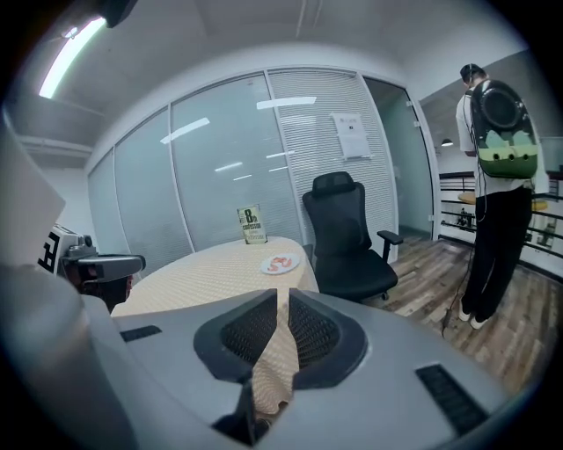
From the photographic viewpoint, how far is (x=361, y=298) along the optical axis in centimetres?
63.6

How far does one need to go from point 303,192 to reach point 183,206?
1.151 metres

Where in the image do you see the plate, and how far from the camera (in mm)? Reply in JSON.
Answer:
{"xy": [280, 263], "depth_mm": 500}

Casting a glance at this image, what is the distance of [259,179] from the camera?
3.669 ft

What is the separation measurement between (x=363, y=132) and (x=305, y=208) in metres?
1.013

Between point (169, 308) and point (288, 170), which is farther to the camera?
point (288, 170)

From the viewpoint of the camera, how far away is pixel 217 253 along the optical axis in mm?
827

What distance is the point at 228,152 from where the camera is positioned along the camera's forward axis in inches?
41.68

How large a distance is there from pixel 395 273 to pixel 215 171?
5.081 feet

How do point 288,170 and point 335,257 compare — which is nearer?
point 335,257

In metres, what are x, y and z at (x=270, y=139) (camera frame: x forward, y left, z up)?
(1.060, 0.104, 0.760)

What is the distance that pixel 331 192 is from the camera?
39.68 inches

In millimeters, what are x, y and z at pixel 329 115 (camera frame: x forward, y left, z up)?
(1036, -455, 1059)

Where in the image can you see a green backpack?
(498,175)

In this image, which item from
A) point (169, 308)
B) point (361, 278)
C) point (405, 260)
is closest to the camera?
point (169, 308)

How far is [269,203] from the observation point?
1.158 m

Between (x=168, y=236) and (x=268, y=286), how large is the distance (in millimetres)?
1379

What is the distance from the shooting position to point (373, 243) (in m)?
1.268

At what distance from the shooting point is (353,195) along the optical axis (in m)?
0.982
